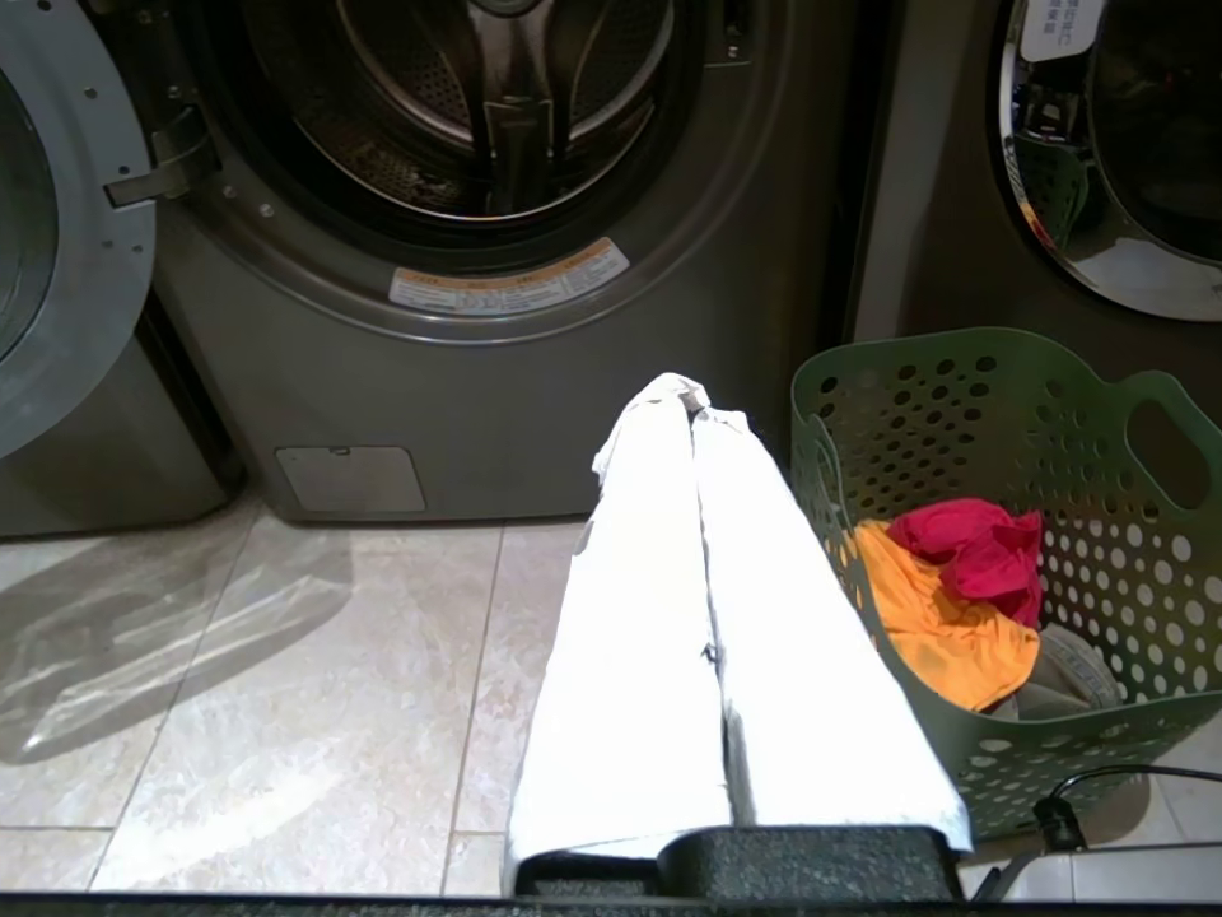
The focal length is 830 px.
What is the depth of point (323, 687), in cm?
87.9
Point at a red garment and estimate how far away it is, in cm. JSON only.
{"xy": [965, 536], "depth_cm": 75.8}
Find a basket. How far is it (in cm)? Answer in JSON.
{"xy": [971, 412], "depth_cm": 81.7}
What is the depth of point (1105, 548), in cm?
69.6
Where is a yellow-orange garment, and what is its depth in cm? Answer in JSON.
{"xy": [965, 647], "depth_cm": 73.6}
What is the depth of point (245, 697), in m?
0.88
